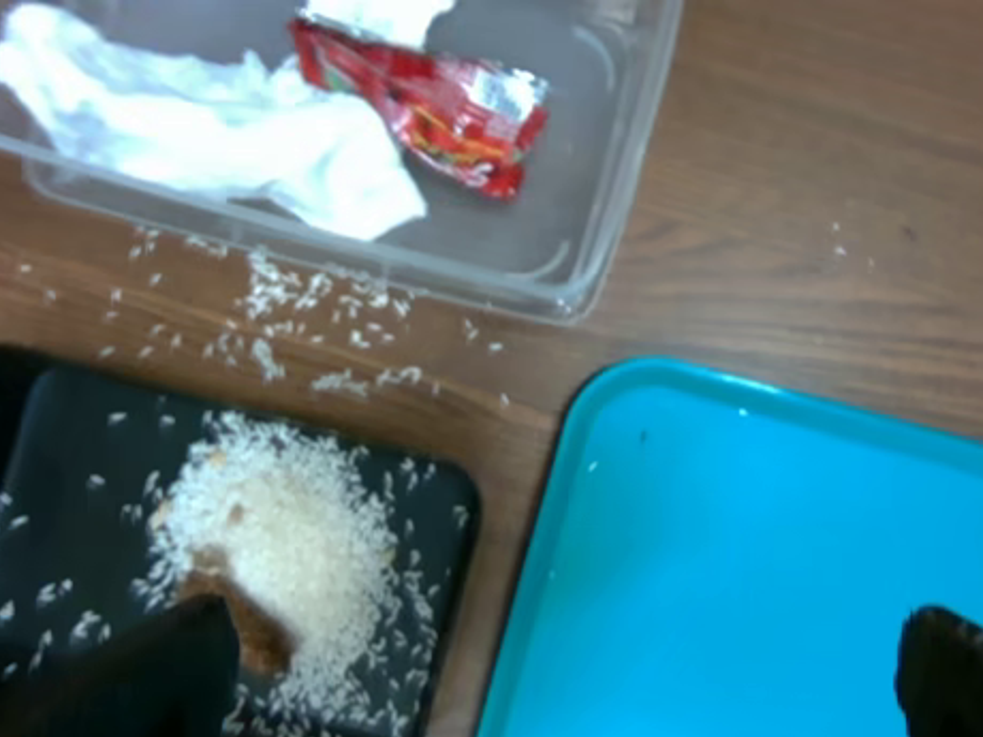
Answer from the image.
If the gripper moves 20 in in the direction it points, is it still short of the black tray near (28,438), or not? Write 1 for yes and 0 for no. 0
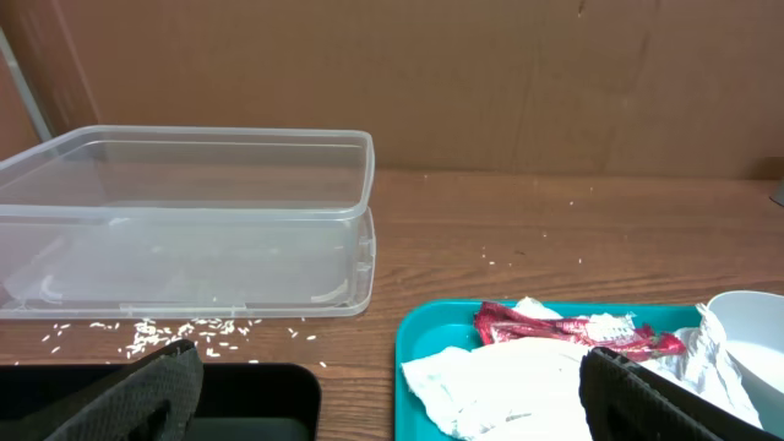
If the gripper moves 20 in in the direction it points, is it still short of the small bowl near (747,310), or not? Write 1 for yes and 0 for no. 0
